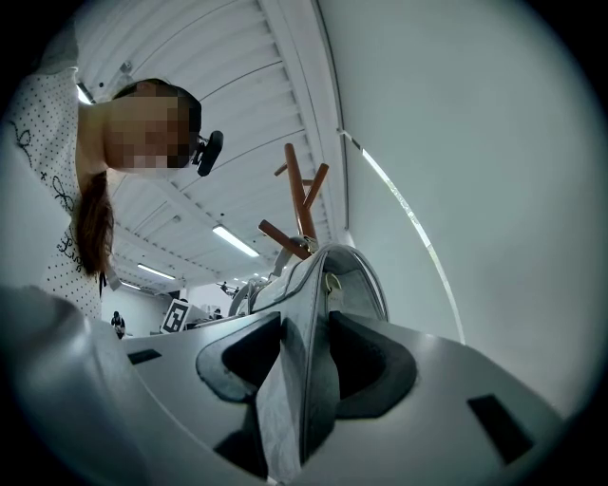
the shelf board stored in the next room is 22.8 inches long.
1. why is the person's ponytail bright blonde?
it isn't blonde, the ponytail is a dark reddish brown.
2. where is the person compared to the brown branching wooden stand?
the person is to the left of the brown branching stand.
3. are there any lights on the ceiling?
yes, there are
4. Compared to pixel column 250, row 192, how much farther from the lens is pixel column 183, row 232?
About 0.34 m
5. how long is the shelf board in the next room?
22.8 inches
